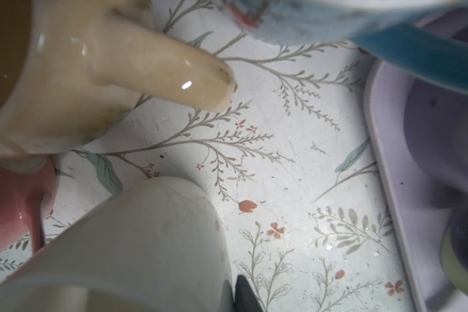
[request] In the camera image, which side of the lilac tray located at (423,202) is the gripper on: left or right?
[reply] left
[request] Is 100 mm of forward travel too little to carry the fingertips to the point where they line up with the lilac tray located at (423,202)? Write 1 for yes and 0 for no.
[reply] 0
